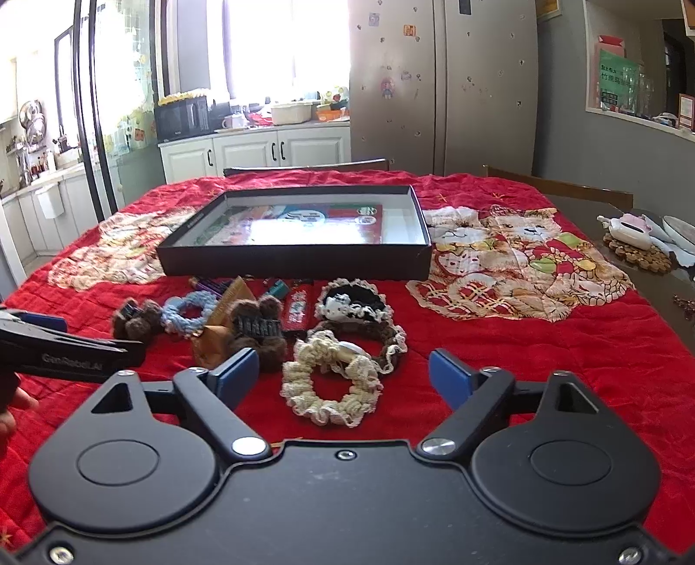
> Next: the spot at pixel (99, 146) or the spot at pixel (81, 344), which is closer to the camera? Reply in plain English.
the spot at pixel (81, 344)
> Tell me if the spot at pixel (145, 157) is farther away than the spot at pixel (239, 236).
Yes
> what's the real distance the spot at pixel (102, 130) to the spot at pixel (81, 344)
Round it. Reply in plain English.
Roughly 7 feet.
